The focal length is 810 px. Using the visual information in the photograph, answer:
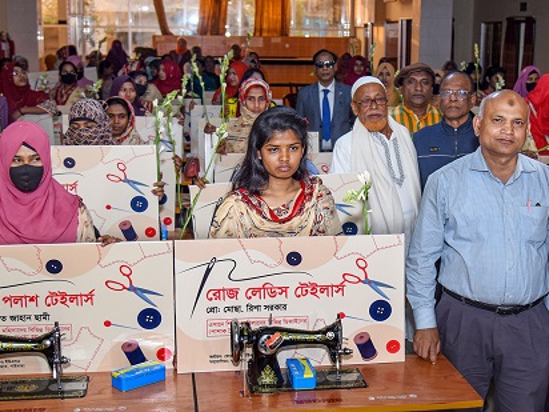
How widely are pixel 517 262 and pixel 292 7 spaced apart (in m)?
19.5

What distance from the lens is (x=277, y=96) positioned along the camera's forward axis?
17145 mm

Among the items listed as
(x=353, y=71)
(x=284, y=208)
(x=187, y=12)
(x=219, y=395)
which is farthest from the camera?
(x=187, y=12)

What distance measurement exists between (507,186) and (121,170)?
237cm

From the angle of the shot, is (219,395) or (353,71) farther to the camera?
(353,71)

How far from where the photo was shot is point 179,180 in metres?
5.41

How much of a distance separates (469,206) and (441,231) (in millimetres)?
162

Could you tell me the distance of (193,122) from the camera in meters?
7.52

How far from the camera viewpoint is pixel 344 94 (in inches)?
286

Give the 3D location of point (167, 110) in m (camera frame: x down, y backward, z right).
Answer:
(-0.65, -5.51, -0.73)

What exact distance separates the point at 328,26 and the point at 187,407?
20219 millimetres

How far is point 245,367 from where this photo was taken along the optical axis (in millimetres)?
2719

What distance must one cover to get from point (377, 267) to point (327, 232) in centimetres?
45

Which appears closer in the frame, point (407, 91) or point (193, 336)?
point (193, 336)

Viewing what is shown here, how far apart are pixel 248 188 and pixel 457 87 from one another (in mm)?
1860

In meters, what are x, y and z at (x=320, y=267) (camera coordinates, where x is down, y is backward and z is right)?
(0.21, -2.77, 0.16)

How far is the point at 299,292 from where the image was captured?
278cm

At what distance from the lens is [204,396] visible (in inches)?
102

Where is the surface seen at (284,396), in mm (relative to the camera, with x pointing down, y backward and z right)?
(613, -2631, 32)

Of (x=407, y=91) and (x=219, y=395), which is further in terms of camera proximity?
(x=407, y=91)

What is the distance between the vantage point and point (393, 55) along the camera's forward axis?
18.3 metres

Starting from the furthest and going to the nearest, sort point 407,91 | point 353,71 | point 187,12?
point 187,12 → point 353,71 → point 407,91

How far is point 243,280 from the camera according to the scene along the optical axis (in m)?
2.75
